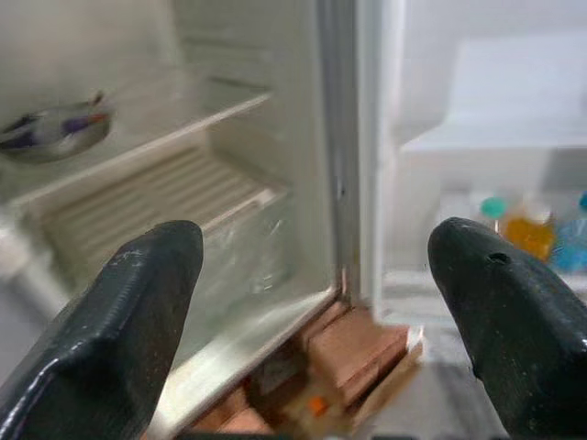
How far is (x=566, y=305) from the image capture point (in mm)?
61

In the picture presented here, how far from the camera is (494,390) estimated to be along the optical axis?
74 mm

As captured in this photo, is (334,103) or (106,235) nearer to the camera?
(334,103)

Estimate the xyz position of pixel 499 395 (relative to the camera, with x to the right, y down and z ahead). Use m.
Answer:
(0.040, 0.034, 0.073)

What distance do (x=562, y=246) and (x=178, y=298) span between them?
1.908ft

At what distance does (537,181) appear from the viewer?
19.43 inches

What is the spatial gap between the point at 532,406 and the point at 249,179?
0.623 m

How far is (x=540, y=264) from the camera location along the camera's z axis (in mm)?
71

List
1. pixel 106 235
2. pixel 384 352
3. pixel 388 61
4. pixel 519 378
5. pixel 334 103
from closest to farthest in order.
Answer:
pixel 519 378
pixel 388 61
pixel 334 103
pixel 106 235
pixel 384 352

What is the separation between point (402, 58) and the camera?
41.2 centimetres

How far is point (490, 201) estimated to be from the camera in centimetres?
49.8

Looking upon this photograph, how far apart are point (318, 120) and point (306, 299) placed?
0.375 metres

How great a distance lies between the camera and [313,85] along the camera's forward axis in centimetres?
49.6

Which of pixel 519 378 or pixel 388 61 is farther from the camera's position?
pixel 388 61

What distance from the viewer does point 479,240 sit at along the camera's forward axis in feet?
0.272

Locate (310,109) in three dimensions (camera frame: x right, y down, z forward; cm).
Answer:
(2.1, -15.5, 52.4)

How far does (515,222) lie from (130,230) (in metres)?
0.575

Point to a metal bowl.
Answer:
(55, 132)
